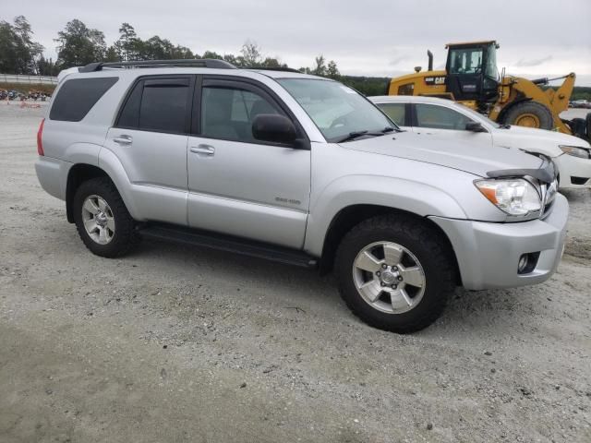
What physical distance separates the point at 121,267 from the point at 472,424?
3391 mm

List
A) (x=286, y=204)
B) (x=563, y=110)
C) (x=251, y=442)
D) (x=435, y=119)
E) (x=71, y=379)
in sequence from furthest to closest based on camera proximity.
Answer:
1. (x=563, y=110)
2. (x=435, y=119)
3. (x=286, y=204)
4. (x=71, y=379)
5. (x=251, y=442)

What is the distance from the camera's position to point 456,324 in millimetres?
3605

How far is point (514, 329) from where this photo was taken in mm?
3529

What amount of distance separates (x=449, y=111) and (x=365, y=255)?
194 inches

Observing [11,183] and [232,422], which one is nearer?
[232,422]

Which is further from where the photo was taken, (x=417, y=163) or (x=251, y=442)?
(x=417, y=163)

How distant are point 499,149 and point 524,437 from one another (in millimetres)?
2247

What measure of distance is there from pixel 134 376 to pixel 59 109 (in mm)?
3280

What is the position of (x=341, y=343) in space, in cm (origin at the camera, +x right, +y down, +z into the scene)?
(31, 83, 331)

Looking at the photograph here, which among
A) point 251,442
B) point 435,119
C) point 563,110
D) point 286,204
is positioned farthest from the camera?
point 563,110

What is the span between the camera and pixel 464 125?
294 inches

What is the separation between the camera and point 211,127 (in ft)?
13.3

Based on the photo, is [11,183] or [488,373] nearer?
[488,373]

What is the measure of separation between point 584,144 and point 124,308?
7105 mm

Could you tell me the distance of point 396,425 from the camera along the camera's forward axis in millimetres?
2535

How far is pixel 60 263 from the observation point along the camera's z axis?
4734 mm

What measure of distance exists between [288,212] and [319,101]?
40.6 inches

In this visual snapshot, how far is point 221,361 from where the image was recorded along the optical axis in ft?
10.1

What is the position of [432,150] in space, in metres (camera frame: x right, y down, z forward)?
(0.98, -0.51, 3.52)

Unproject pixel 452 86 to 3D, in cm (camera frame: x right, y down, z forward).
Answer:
(415, -358, 1301)

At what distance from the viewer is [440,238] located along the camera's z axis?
3.23m

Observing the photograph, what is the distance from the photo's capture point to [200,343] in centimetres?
329
